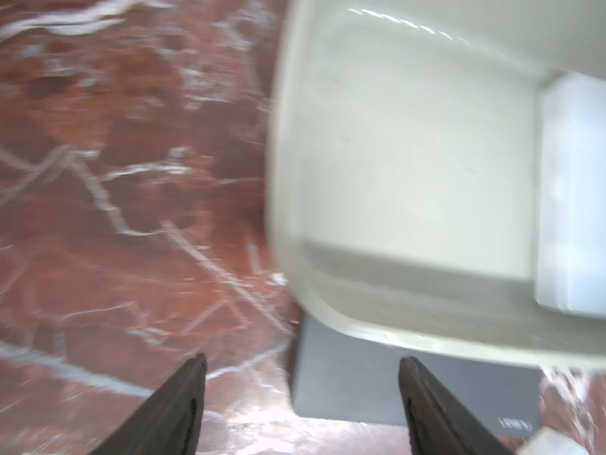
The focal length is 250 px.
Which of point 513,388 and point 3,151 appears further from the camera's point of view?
point 513,388

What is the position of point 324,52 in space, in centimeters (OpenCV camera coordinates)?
(1.8, -13.5, 20.8)

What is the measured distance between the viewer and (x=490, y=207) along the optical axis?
23.0 cm

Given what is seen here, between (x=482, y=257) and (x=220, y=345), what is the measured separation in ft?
0.752

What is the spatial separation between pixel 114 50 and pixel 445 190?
0.915ft

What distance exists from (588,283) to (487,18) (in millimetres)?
225

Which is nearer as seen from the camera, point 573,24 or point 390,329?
point 390,329

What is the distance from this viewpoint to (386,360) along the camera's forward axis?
0.586 ft

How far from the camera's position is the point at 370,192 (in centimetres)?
21.0

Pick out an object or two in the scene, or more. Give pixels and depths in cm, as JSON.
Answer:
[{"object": "dark pencil case", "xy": [391, 389], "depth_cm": 17.7}, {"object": "translucent white pencil case", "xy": [584, 196], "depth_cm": 21.7}]

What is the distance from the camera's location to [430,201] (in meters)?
0.219

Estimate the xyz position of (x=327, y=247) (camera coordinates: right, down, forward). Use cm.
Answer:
(2.0, 1.5, 20.1)

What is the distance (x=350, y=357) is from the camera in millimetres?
174

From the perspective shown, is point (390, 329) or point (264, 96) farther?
point (264, 96)

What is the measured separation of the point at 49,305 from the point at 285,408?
0.563 feet

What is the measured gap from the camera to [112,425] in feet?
0.545

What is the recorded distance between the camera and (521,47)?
0.769 ft

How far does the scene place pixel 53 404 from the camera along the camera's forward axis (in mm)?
161
